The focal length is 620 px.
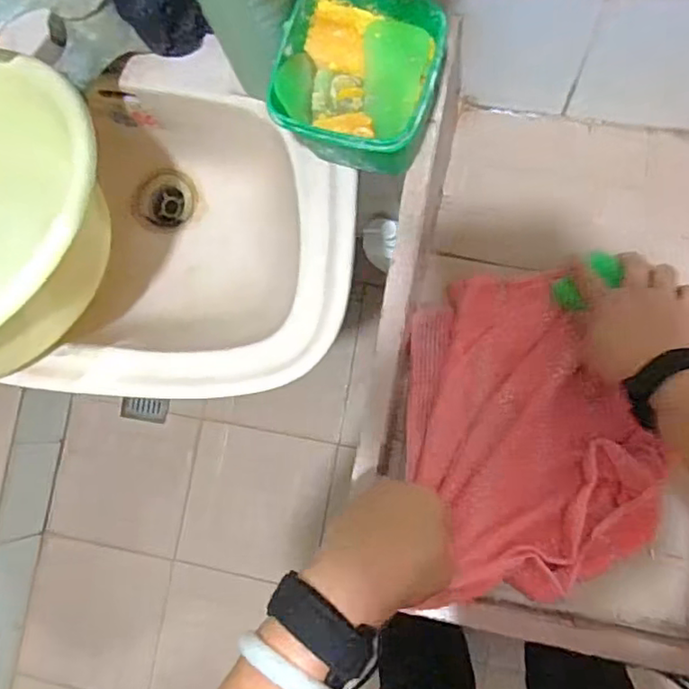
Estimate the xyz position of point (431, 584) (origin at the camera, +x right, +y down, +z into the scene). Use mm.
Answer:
(53, 145, 364)

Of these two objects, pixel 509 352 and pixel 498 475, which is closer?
pixel 498 475

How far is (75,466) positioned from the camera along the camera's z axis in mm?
1342

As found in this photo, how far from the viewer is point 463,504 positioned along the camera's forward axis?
468 millimetres

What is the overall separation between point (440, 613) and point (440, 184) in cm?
40.3

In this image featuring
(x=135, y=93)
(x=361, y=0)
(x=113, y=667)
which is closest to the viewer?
(x=361, y=0)

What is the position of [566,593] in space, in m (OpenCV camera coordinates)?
(0.168, 0.189, 0.450)

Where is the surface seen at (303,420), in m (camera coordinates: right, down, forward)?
(-0.081, 0.154, 1.246)

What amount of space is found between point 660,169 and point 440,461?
39.4 centimetres

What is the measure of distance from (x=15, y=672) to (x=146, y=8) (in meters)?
1.310

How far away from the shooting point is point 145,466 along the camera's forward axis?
4.356 feet

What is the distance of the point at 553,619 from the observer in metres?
0.458

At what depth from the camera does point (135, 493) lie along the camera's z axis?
52.15 inches

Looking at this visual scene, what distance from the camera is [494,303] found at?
575 mm

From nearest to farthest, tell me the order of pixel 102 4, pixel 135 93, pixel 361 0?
1. pixel 361 0
2. pixel 102 4
3. pixel 135 93

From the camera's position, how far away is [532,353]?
1.765 feet

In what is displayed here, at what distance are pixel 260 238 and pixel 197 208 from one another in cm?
9.9

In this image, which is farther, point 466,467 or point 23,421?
point 23,421

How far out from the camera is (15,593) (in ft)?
4.184

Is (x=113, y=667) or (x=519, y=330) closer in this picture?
(x=519, y=330)

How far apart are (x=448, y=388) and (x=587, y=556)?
175 millimetres

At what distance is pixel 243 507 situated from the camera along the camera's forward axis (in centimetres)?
127.2

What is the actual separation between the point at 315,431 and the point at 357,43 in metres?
0.861
